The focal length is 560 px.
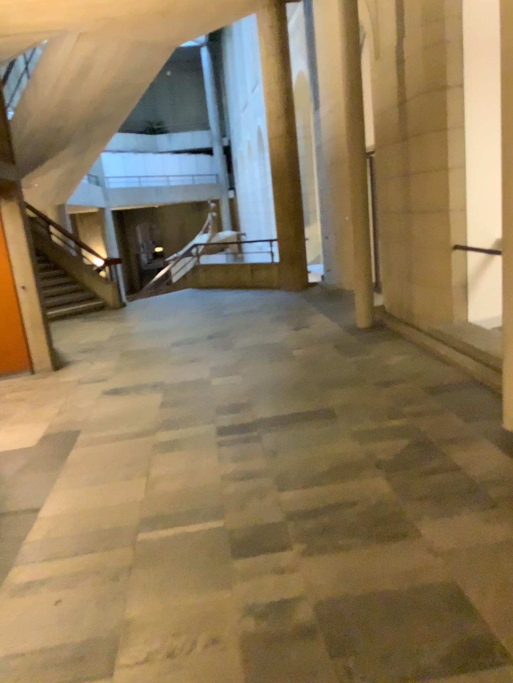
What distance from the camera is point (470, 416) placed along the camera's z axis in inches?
155

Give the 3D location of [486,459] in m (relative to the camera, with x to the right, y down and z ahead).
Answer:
(1.35, 0.73, 3.29)

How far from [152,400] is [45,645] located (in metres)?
2.86

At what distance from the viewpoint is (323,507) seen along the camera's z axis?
2953 millimetres

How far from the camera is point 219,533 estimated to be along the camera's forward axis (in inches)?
111

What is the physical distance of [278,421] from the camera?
4.18 meters

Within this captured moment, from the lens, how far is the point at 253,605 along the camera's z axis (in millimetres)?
2270

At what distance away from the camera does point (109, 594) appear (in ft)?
7.99

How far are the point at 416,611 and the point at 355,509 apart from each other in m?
0.77

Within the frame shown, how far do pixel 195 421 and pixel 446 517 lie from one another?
85.1 inches

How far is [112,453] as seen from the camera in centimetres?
392

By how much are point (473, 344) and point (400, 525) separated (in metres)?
2.70

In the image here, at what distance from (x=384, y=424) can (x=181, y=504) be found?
1579mm

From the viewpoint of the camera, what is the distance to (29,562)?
2.75 m

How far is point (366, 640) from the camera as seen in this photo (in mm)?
2029

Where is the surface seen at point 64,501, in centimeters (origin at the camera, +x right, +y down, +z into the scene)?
(-113, 99, 332)

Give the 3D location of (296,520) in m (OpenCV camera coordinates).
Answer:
(0.21, 0.95, 2.86)

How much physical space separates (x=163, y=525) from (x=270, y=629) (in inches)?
38.5
